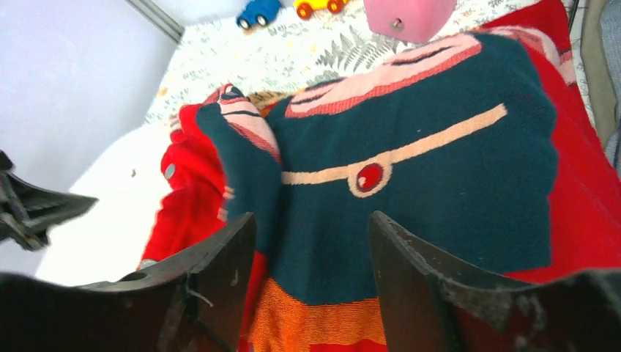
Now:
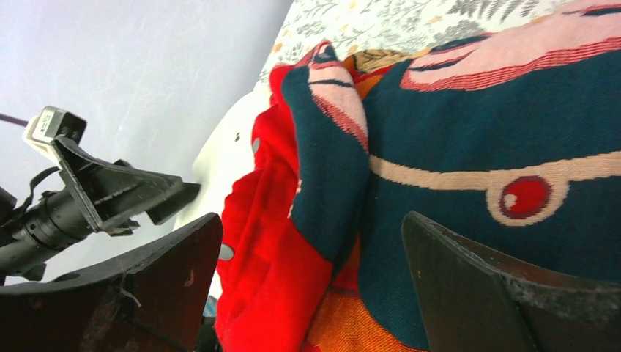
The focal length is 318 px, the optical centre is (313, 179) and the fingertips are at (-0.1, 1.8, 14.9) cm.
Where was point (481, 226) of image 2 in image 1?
[347, 202]
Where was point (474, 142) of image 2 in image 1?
[336, 148]
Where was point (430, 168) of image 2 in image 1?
[309, 169]
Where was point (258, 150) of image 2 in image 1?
[173, 175]
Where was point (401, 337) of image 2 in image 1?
[305, 300]
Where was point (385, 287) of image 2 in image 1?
[290, 264]
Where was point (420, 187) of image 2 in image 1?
[304, 184]
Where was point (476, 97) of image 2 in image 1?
[335, 118]
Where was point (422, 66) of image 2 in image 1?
[299, 100]
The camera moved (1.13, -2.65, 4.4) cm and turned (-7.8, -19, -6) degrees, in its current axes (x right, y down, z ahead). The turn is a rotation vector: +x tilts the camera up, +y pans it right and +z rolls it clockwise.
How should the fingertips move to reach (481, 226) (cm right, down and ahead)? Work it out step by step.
Match in image 1: (347, 202)
Lens distortion: small
Without the rotation = (347, 202) rotated by (7.8, 19, 6) degrees = (461, 168)
Disparity in y = 168 − 226 = -58 px
Pixels from centre = 168 − 179 = -11 px
Depth = (focal length × move down − pixels from centre × move ahead) ÷ disparity = (318 × (-2.65) − (-11) × 4.4) ÷ (-58) = (-842.7 − (-48.4)) ÷ (-58) = -794.3 ÷ (-58) = 13.7 cm
Right of the camera = (x − centre x) × depth ÷ focal length = (481 − 313) × 13.7 ÷ 318 = 7.2 cm
Down from the camera = (y − centre y) × depth ÷ focal length = (226 − 179) × 13.7 ÷ 318 = 2.0 cm
Offset = (right, down, depth) − fingertips = (7.2, 2.0, 13.7) − (-0.1, 1.8, 14.9) = (7.3, 0.2, -1.2) cm
Between the fingers? no
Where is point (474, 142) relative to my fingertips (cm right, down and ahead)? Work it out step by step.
Match in image 1: (336, 148)
Lens distortion: small
Without the rotation = (336, 148) rotated by (7.8, 19, 6) degrees = (457, 107)
Disparity in y = 107 − 142 = -35 px
Pixels from centre = 107 − 179 = -72 px
Depth = (focal length × move down − pixels from centre × move ahead) ÷ disparity = (318 × (-2.65) − (-72) × 4.4) ÷ (-35) = (-842.7 − (-316.8)) ÷ (-35) = -525.9 ÷ (-35) = 15.0 cm
Right of the camera = (x − centre x) × depth ÷ focal length = (474 − 313) × 15.0 ÷ 318 = 7.6 cm
Down from the camera = (y − centre y) × depth ÷ focal length = (142 − 179) × 15.0 ÷ 318 = -1.7 cm
Offset = (right, down, depth) − fingertips = (7.6, -1.7, 15.0) − (-0.1, 1.8, 14.9) = (7.7, -3.5, 0.1) cm
Between the fingers? no
